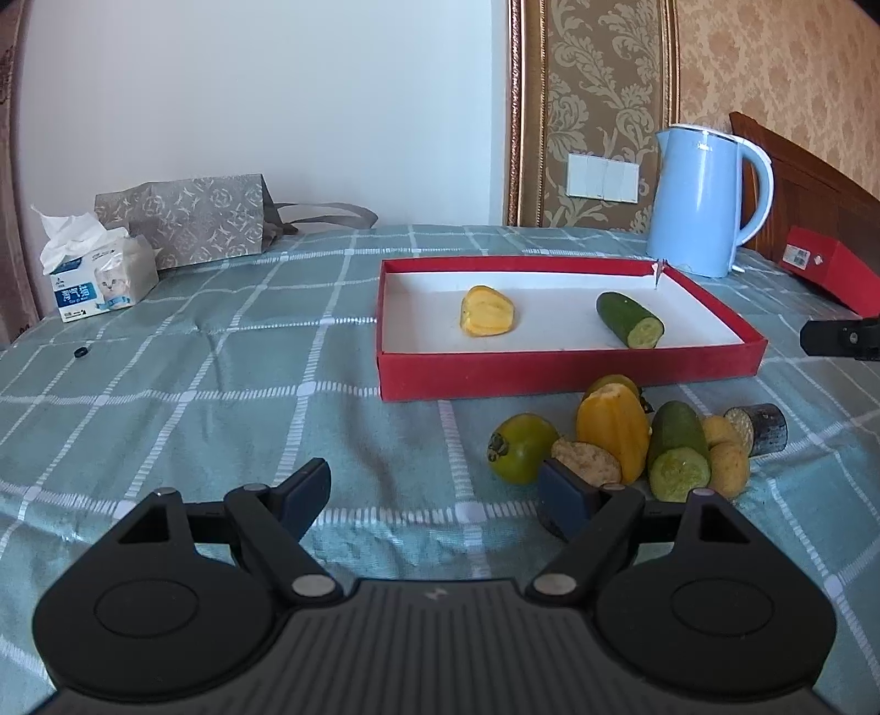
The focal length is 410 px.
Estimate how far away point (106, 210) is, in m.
0.433
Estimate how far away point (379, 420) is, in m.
0.237
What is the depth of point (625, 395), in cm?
18.7
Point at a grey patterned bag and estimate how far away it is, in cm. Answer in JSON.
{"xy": [206, 219], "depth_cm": 49.2}
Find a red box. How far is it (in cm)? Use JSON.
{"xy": [487, 366], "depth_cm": 23.9}
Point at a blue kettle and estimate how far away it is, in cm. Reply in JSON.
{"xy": [694, 229], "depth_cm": 50.5}
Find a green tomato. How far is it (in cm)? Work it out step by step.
Position in the image: (521, 443)
Edges: (502, 478), (537, 415)
Size in pixels = √((537 − 502)² + (478 − 415)²) = 72 px
True size ≈ 3.3 cm
Distance = focal length × true size / size in pixels = 410 × 3.3 / 72 = 18.8 cm
